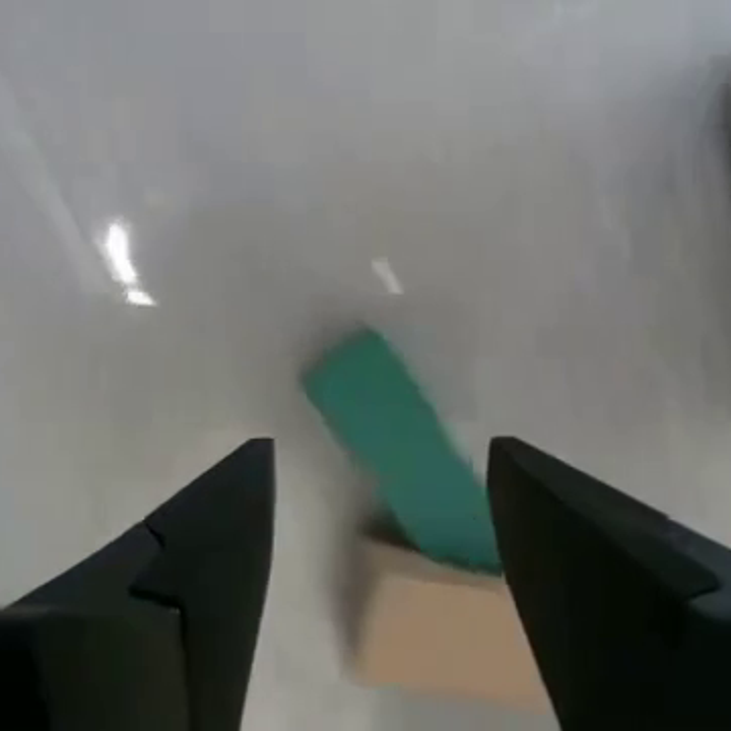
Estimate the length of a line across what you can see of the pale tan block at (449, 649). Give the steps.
True size ≈ 3.1 cm
Edge pixels: (442, 693), (462, 571)
Size in pixels = √((462 - 442)² + (693 - 571)²) = 124 px
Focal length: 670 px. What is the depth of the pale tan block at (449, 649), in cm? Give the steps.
Depth = focal length · true size / size in pixels = 670 · 3.1 / 124 = 16.8 cm
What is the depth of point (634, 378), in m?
0.19
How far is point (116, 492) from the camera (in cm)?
17.7
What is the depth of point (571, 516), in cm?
7.9
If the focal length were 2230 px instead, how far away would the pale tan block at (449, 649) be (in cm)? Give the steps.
Depth = focal length · true size / size in pixels = 2230 · 3.1 / 124 = 55.8 cm
